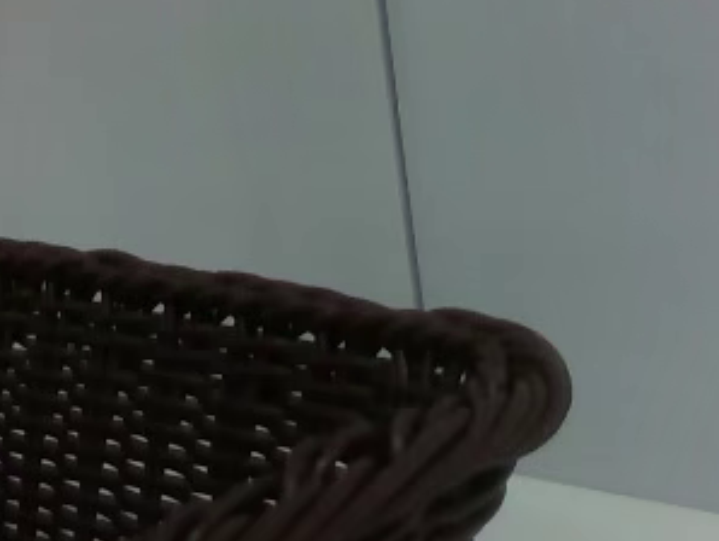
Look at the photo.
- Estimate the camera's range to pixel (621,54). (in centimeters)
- It's roughly 42.9cm from the lens.
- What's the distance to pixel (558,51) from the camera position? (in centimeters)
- Around 44.0cm.
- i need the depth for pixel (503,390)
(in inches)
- Estimated at 12.6in.
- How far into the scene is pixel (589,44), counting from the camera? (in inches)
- Depth: 17.0in.
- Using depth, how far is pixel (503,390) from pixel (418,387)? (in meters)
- About 0.051m, straight-line.
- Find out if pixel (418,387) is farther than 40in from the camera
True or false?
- false
